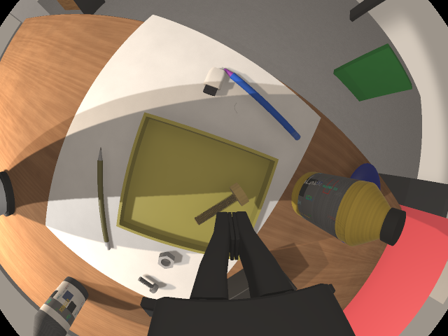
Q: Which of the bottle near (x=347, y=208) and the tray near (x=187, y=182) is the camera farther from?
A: the tray
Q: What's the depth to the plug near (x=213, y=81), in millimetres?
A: approximately 161 mm
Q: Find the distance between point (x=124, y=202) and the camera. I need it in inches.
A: approximately 6.1 in
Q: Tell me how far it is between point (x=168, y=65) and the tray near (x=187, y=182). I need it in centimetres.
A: approximately 13.8 cm
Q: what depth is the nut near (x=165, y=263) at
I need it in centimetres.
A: approximately 17.4 cm
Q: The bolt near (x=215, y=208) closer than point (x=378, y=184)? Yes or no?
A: yes
